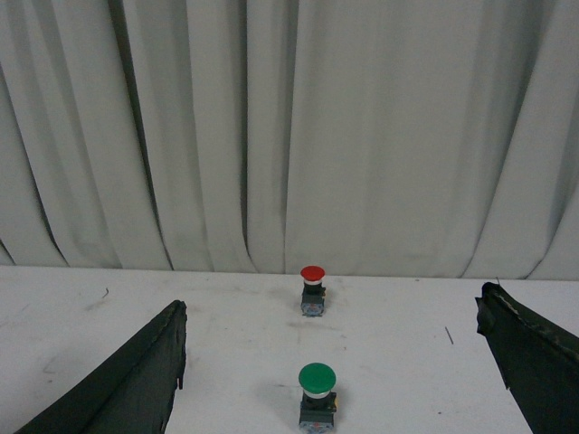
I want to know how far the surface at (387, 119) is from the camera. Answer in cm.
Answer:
approximately 55.2 cm
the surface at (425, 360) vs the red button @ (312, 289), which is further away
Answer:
the red button @ (312, 289)
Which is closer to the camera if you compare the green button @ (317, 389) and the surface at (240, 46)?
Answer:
the green button @ (317, 389)
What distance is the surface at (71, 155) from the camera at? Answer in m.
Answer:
approximately 0.626 m
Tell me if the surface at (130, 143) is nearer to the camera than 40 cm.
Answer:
no
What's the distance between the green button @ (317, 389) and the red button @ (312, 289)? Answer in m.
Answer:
approximately 0.224 m
